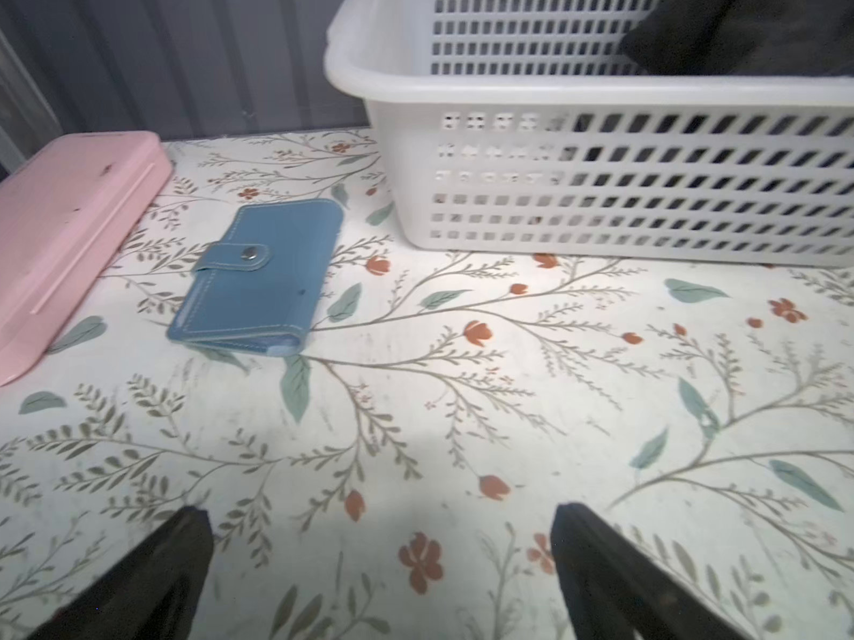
1. Tell me whether the blue wallet sits left of the fingers. (yes/no)
Yes
2. Along the gripper's pointing direction, would the white perforated plastic basket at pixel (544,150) lie beyond a 10 in advance? (yes/no)
No
3. How much reach is still needed along the approach axis to get level with the blue wallet? In inches, please. No need to be exact. Number only.
4
4. Which one, up or down in the camera frame, makes the tool point straight at the blue wallet?
up
5. in my own camera frame should I move up or down so I'm pointing straight at the white perforated plastic basket
up
6. If you want to line up with the white perforated plastic basket, is it a left or a right move?
right
